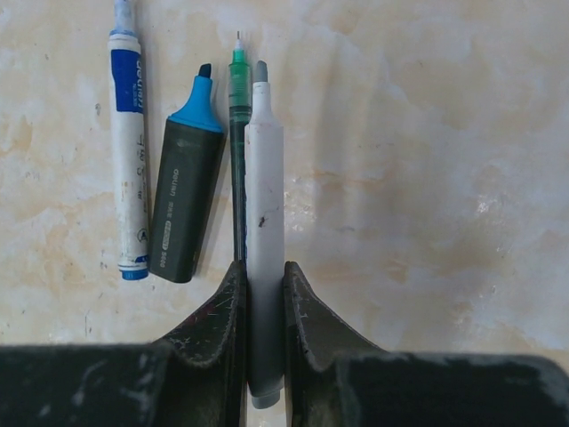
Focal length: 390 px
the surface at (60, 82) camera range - 20.4 cm
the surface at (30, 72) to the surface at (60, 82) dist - 2.3 cm
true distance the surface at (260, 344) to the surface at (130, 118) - 12.3 cm
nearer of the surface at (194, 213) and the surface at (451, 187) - The surface at (451, 187)
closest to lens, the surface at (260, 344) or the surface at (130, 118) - The surface at (260, 344)
